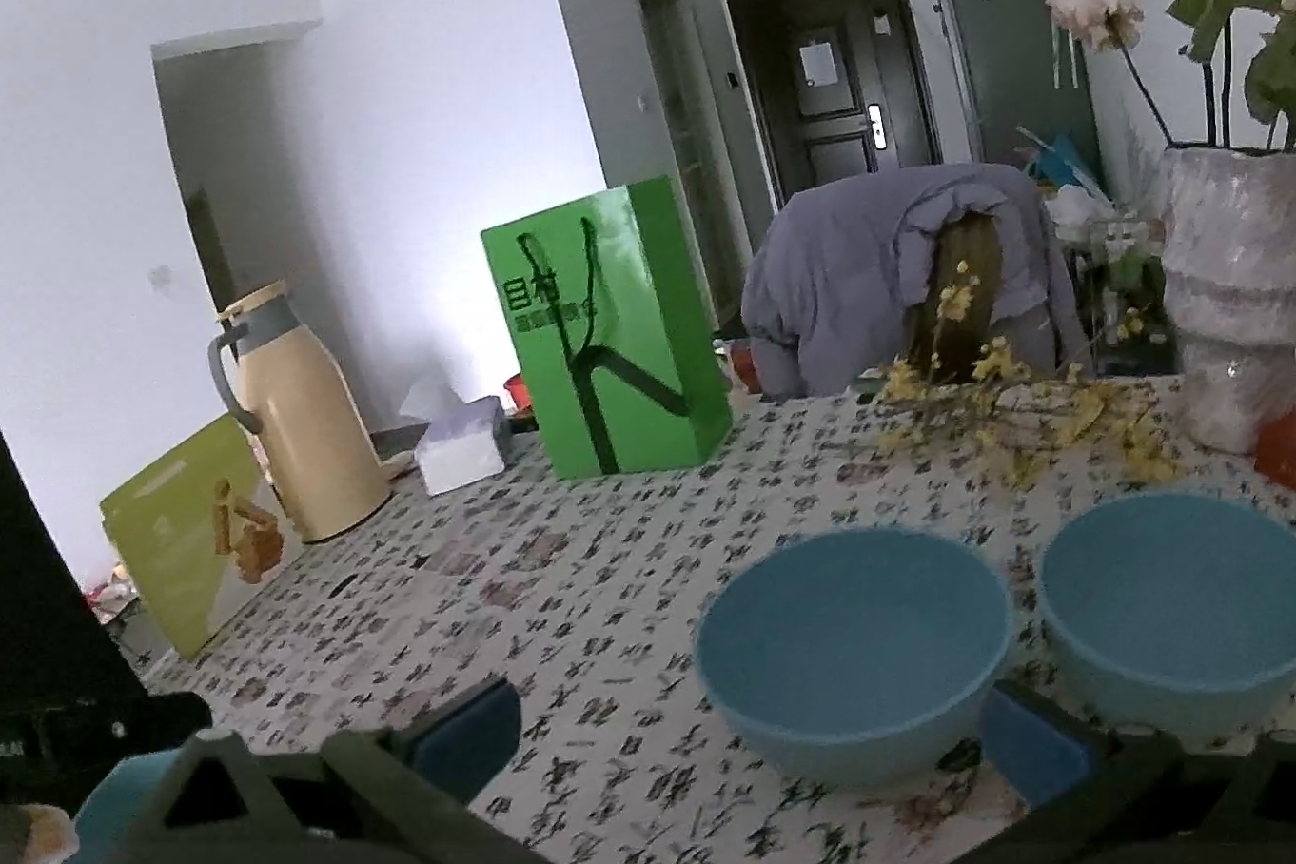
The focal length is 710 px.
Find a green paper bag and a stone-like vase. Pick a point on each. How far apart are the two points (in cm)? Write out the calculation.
Green paper bag: at (596, 279), depth ≈ 62.1 cm
Stone-like vase: at (1240, 253), depth ≈ 40.2 cm
Difference in the image plane ≈ 50.4 cm
Depth difference = 62.1 − 40.2 = 21.9 cm
Total distance = √(difference in the image plane² + depth difference²) = √(50.4² + 21.9²) = 55.0 cm
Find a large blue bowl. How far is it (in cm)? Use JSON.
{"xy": [854, 653], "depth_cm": 38.6}
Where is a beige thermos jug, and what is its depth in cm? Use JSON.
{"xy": [294, 400], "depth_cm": 71.2}
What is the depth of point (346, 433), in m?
0.777
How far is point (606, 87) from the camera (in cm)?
271.7
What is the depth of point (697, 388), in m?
0.684
